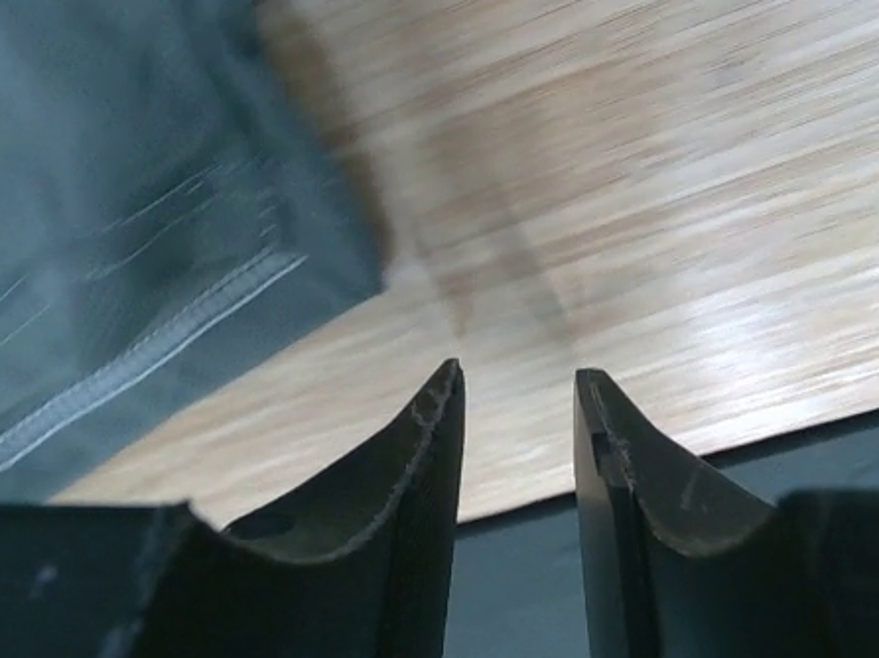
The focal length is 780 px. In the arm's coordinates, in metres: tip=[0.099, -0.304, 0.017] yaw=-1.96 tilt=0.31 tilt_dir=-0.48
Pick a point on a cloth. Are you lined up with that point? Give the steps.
Cloth: at (133, 223)
Where the gripper would land: (521, 354)
Gap right in the image: about -0.070 m
Gap up in the image: about 0.032 m
Image right, in the arm's axes = (cos(yaw), sin(yaw)) = (cos(-1.96), sin(-1.96)) = (-0.379, -0.925)
Image up, in the arm's axes = (-sin(yaw), cos(yaw)) = (0.925, -0.379)
Move = gap right * image right + gap up * image up = -0.070 * (-0.379, -0.925) + 0.032 * (0.925, -0.379) = (0.056, 0.053) m
Target = tip + move = (0.099, -0.304) + (0.056, 0.053) = (0.155, -0.251) m
Distance to move = sqrt(0.056^2 + 0.053^2) = 0.077 m
Lined up (within 0.02 m)? 0.077 >= 0.02, so no
